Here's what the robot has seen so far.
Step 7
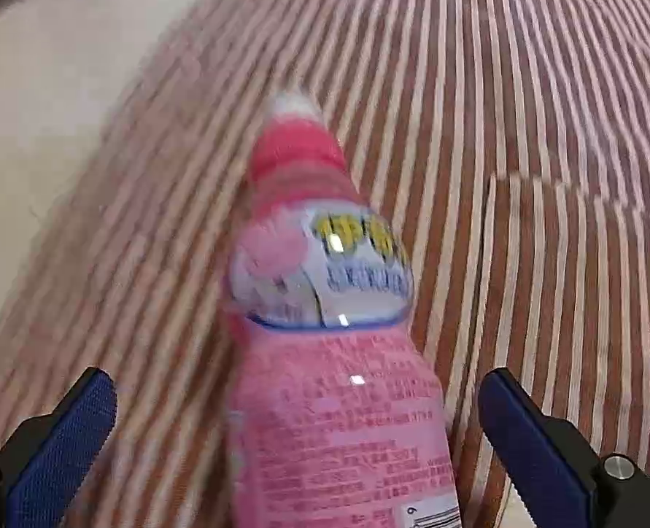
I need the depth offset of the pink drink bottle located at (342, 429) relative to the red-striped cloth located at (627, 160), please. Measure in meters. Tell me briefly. Something like -0.079 m.
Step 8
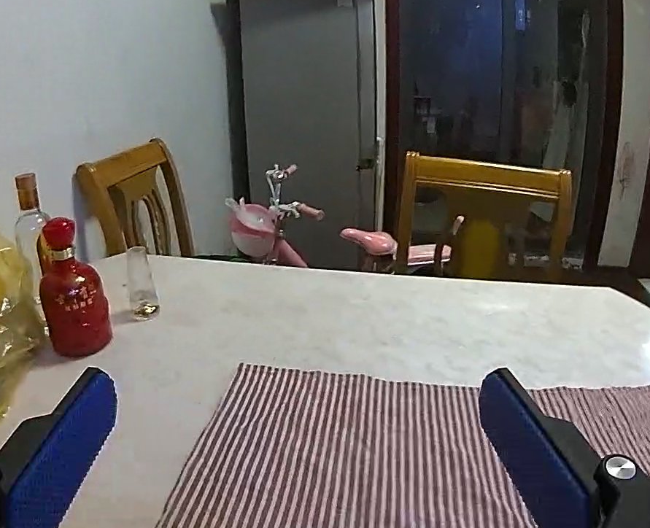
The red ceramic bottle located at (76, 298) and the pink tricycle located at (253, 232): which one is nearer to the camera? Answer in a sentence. The red ceramic bottle is closest.
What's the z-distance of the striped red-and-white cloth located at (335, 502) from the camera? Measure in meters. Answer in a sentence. That's 0.386 m.
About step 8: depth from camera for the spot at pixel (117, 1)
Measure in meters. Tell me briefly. About 0.970 m.
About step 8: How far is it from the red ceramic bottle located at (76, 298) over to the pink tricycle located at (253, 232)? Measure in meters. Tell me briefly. Just about 1.085 m.
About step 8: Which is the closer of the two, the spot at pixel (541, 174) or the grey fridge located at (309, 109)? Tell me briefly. The spot at pixel (541, 174), by the look of it.
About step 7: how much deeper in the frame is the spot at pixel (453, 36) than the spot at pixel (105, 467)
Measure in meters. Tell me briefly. 0.079 m behind.
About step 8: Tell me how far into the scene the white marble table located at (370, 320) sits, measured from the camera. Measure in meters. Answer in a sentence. That's 0.700 m.
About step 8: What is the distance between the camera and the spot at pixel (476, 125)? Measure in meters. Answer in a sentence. The depth is 2.622 m.
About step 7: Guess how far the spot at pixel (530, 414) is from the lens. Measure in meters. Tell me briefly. Maybe 0.089 m.
